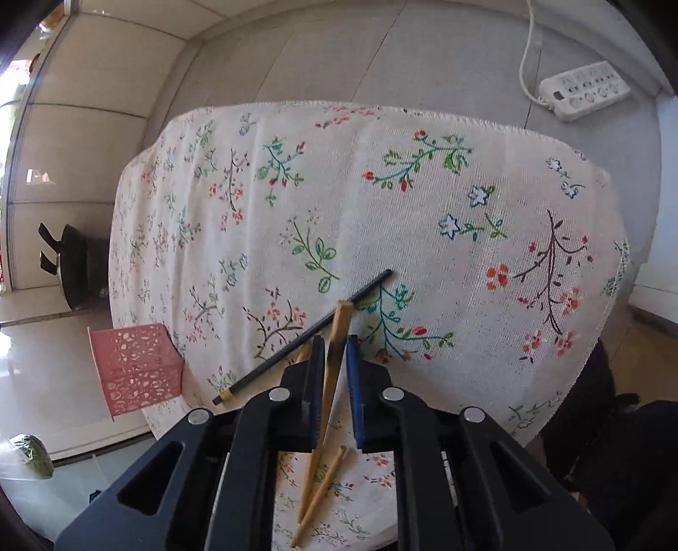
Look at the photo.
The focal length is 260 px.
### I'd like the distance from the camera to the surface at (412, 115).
11.3 centimetres

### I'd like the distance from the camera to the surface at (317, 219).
13.5 centimetres

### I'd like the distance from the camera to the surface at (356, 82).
38.4 centimetres

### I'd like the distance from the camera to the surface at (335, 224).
13.0 centimetres

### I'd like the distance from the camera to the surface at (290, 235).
14.5 centimetres

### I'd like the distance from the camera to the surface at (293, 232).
14.4 centimetres

